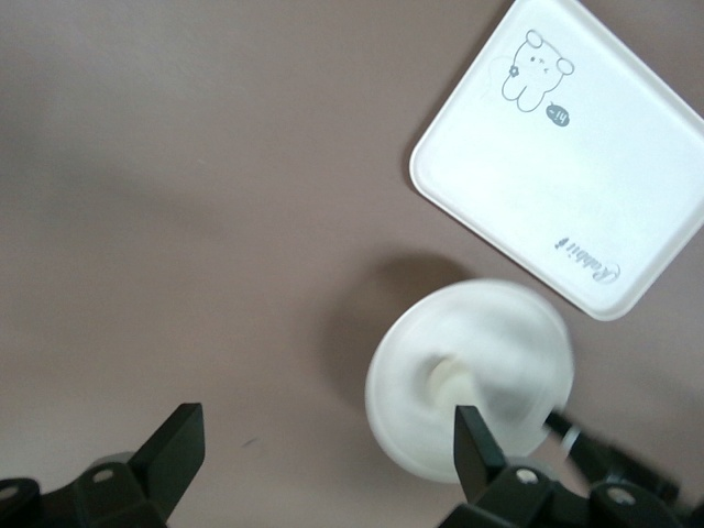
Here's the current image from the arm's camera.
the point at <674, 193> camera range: 46 cm
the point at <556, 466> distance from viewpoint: 54 cm
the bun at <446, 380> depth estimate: 48 cm
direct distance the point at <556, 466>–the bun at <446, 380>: 21 cm
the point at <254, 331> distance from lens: 45 cm
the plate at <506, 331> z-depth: 47 cm
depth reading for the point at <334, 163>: 42 cm
